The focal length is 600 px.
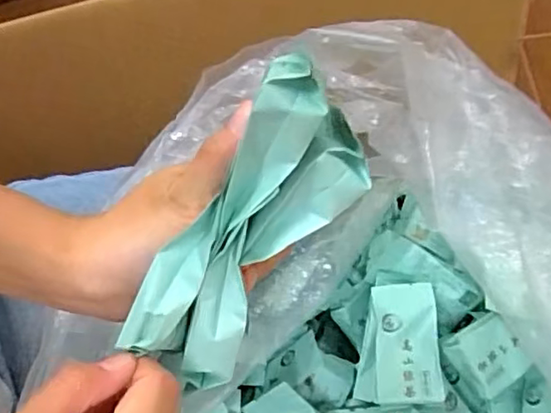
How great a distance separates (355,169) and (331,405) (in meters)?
0.38

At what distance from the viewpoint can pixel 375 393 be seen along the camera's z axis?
1.746 ft

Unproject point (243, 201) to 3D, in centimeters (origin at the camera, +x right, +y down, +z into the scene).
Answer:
(-1.3, -0.2, 23.8)

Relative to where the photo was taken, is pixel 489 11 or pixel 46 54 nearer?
pixel 46 54

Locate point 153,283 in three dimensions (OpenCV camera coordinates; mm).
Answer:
(-52, 33, 251)

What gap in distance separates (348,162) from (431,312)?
13.35 inches

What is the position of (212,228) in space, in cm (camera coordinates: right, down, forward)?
(-2.6, 1.0, 24.5)

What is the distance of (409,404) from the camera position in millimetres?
515

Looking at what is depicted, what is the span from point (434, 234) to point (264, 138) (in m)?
0.45

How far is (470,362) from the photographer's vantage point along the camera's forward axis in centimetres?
51.8

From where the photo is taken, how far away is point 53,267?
271 millimetres

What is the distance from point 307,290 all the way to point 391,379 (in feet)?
0.35

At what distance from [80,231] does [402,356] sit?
1.140 ft

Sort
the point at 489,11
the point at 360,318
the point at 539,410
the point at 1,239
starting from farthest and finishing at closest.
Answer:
the point at 489,11 > the point at 360,318 > the point at 539,410 > the point at 1,239

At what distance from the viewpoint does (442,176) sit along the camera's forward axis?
468 millimetres

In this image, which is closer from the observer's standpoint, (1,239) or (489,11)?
(1,239)

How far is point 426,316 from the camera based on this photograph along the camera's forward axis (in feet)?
1.76

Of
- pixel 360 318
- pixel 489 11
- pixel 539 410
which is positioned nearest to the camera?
pixel 539 410

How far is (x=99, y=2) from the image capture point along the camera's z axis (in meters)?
0.58

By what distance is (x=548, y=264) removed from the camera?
36.4 cm

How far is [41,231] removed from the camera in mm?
277

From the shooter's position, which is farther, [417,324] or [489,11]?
[489,11]

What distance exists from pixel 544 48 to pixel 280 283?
98.1 cm
